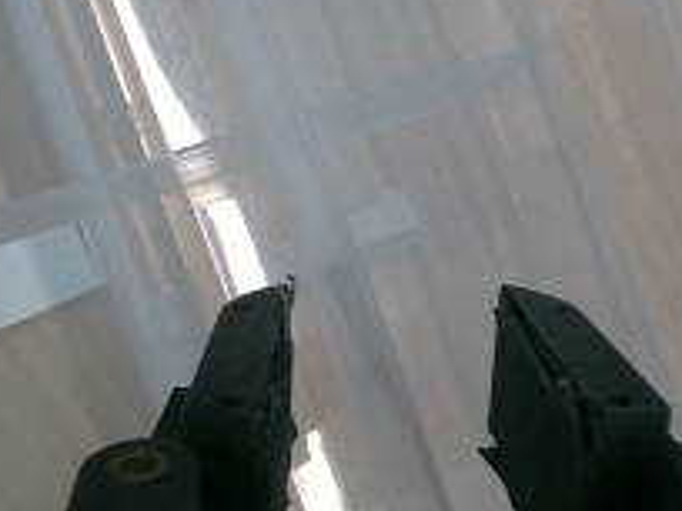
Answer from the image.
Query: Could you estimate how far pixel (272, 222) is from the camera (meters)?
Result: Approx. 0.268 meters.
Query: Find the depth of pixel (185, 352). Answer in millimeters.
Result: Approx. 252 millimeters.
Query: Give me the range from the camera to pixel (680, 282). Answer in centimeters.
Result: Approx. 31.1 centimeters.
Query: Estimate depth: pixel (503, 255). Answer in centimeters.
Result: Approx. 29.1 centimeters.
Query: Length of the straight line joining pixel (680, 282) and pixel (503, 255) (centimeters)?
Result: Approx. 8.4 centimeters.
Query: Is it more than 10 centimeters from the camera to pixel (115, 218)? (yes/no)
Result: Yes.
